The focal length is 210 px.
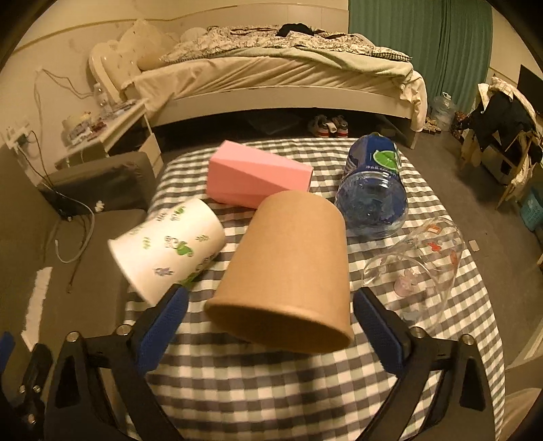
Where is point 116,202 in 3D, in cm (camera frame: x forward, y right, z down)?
(52.2, -48.6, -8.2)

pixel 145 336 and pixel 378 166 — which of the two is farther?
pixel 378 166

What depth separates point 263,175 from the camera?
0.181m

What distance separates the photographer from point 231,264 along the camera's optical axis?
109 millimetres

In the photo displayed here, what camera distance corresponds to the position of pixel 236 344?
0.140m

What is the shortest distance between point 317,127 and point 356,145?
3.917 ft

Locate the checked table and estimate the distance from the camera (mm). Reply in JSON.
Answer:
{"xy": [271, 390], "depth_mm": 118}

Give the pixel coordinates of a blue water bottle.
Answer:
[372, 193]

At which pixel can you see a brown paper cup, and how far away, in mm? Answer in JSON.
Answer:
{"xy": [289, 271], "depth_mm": 92}

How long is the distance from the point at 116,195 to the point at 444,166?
1.975 metres

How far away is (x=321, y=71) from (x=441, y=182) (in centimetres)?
103.8

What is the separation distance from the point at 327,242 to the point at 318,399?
11.8cm

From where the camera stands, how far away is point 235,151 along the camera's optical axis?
0.190 metres

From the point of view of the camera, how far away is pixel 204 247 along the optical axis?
14.8cm

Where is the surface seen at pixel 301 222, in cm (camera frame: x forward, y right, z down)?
(11.7, 1.7, -0.3)

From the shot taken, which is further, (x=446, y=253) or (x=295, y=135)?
(x=295, y=135)

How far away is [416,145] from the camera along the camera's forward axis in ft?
4.281

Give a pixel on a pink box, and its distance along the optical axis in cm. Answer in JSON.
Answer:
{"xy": [258, 177], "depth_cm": 18.0}

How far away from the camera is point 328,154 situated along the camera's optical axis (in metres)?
0.284

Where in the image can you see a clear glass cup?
(420, 271)

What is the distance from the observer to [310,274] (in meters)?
0.092

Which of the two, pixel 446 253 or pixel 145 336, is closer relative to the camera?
pixel 145 336
